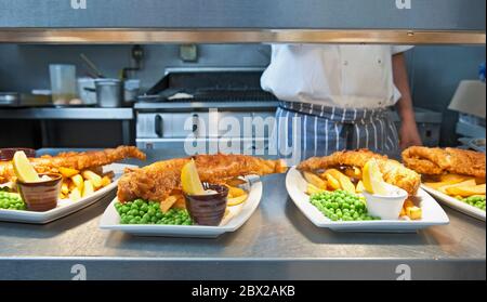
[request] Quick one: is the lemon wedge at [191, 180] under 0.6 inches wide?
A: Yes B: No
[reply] B
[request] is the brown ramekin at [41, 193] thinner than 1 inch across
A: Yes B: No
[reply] B
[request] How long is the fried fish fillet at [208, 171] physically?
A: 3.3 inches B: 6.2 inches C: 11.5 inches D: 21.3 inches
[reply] C
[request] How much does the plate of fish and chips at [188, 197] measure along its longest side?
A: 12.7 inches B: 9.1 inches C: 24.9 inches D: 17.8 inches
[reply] A
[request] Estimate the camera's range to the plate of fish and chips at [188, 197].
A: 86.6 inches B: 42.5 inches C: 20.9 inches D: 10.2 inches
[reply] B
